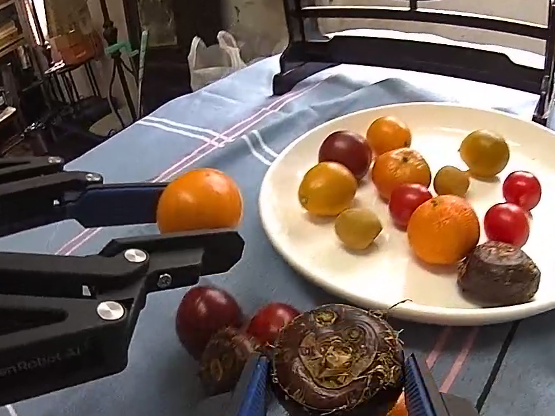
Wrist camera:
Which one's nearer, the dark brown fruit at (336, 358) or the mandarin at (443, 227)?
dark brown fruit

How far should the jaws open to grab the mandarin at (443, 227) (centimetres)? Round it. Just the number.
4

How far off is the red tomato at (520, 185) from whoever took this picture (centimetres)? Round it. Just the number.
26

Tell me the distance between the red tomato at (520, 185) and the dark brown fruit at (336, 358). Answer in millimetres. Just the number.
210

